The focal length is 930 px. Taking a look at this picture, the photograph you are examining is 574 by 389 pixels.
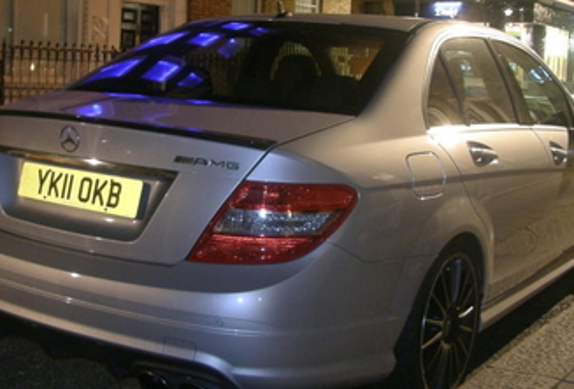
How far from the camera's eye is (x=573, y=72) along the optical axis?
41.9 metres

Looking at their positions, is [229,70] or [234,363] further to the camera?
[229,70]

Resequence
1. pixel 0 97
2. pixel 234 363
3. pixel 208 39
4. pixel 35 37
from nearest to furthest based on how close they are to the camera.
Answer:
pixel 234 363 → pixel 208 39 → pixel 0 97 → pixel 35 37

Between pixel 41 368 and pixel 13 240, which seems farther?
pixel 41 368

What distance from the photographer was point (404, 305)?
342cm

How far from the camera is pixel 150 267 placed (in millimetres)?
3074

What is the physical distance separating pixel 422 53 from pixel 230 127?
1.14 metres

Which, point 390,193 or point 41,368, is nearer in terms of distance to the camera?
point 390,193

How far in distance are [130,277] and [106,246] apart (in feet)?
0.54

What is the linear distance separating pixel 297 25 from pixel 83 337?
1895 mm

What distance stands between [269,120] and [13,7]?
13.0 meters

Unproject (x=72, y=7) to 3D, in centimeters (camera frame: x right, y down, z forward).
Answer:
(-374, -326, 1603)

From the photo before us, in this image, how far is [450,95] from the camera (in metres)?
4.07

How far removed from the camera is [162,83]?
397cm

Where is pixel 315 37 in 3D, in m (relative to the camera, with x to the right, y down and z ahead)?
(0.13, -0.72, 4.23)

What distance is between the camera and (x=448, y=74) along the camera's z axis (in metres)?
4.14

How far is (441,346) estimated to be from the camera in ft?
12.4

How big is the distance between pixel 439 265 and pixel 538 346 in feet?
3.41

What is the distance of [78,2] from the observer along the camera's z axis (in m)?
16.0

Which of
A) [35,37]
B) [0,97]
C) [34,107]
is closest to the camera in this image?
[34,107]

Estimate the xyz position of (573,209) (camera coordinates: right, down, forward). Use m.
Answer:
(1.57, 0.08, 5.15)

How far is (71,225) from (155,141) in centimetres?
45

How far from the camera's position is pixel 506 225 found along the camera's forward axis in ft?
13.8
